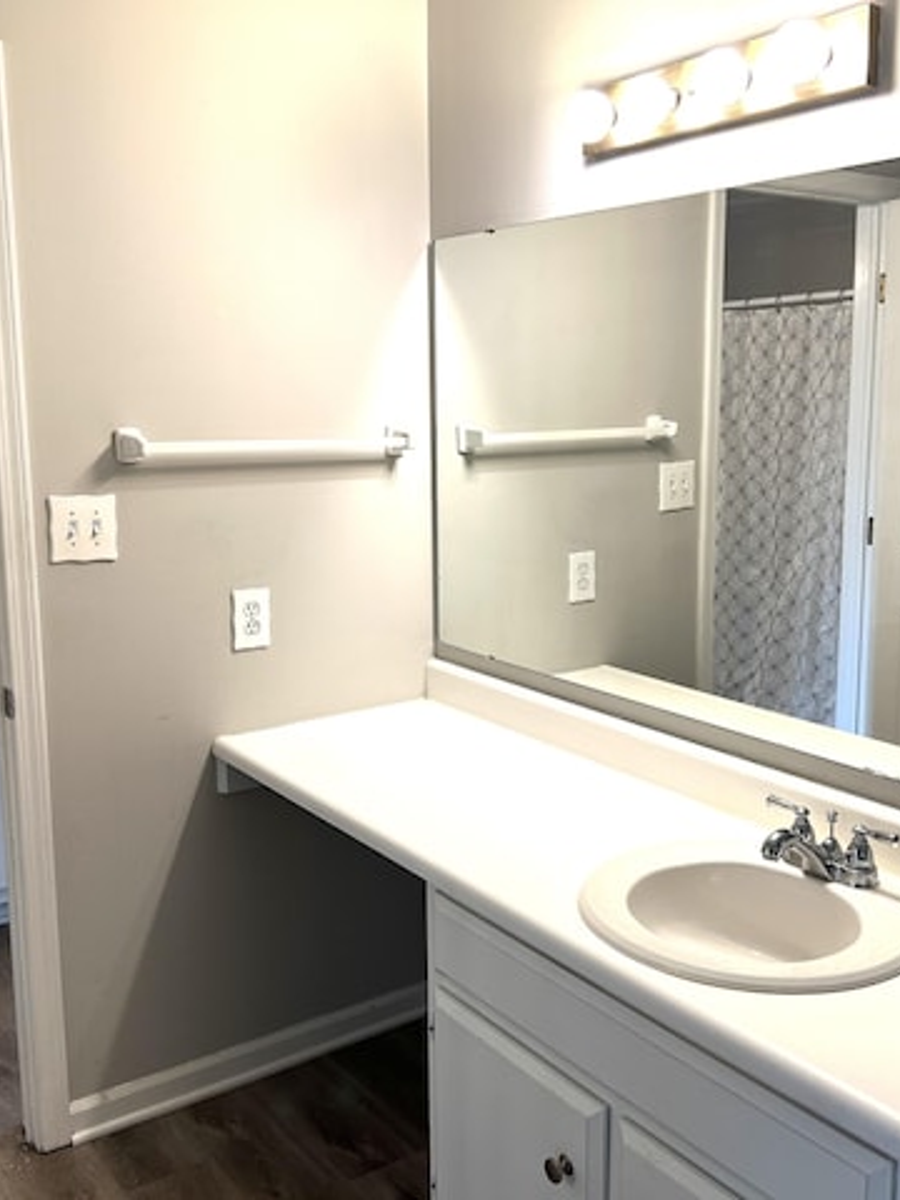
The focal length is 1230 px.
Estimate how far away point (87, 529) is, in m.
2.15
